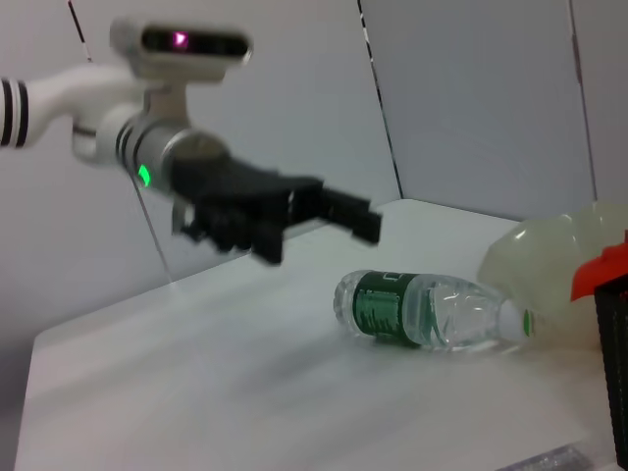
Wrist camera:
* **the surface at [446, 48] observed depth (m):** 0.762
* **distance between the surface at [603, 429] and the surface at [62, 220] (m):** 0.710
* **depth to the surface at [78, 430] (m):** 0.528
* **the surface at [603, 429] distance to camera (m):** 0.364
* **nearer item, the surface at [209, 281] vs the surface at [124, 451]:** surface at [124, 451]
